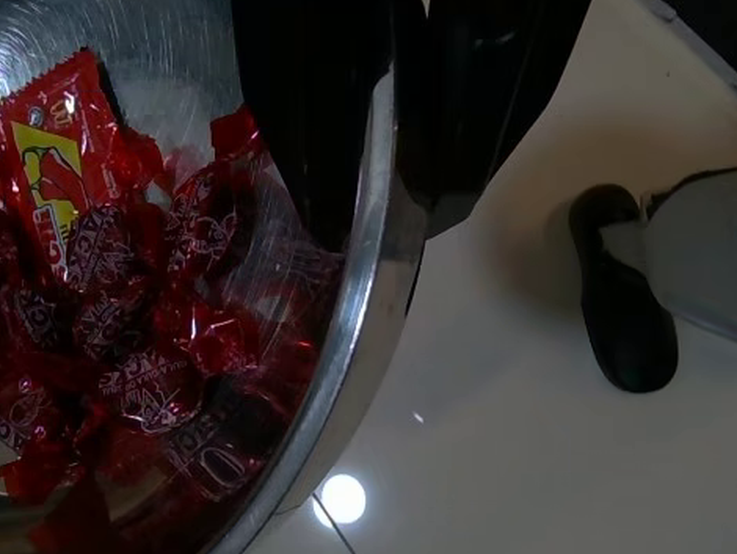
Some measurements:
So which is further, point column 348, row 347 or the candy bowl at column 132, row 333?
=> candy bowl at column 132, row 333
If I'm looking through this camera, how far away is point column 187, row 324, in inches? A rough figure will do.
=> 5
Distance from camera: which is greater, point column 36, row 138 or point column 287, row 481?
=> point column 36, row 138
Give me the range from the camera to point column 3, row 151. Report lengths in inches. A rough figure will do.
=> 6
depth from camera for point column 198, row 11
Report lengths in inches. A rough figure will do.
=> 5
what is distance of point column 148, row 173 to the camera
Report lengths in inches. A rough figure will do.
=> 6
